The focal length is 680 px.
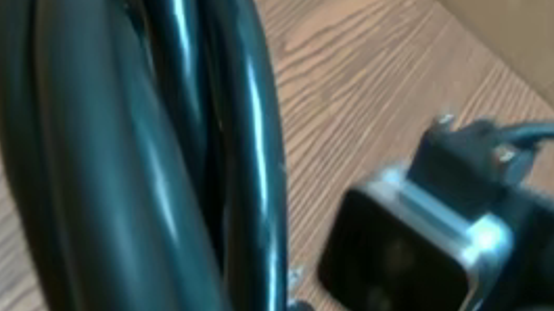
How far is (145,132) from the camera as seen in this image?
2.39 inches

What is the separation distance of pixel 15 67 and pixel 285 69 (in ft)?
1.613

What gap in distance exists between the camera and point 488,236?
0.570 ft

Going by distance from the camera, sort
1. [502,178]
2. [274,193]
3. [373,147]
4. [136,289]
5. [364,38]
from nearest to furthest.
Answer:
[136,289] → [274,193] → [502,178] → [373,147] → [364,38]

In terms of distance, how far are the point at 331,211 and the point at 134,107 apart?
0.440 m

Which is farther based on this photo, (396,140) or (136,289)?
(396,140)

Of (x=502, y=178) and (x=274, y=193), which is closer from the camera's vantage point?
(x=274, y=193)

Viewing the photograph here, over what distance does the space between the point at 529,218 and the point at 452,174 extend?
0.072ft

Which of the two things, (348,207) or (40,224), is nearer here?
(40,224)

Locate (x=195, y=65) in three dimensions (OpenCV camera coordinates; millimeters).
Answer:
(-9, -10, 78)

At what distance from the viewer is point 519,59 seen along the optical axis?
729mm

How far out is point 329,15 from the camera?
0.618 m

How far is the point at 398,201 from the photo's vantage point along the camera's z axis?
7.14 inches

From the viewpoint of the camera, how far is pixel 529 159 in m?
0.193

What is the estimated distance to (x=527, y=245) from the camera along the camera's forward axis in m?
0.175

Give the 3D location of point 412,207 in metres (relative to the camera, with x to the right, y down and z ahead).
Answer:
(0.035, 0.013, 0.180)

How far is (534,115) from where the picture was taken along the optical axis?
2.346 ft

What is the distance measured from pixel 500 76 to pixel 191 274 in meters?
0.714

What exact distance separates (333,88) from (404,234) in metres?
0.396

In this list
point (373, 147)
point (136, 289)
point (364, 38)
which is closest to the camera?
point (136, 289)

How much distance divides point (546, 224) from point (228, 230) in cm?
11.8

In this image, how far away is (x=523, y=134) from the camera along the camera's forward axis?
0.189 metres

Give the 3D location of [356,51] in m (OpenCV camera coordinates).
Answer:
(0.072, -0.095, 0.612)
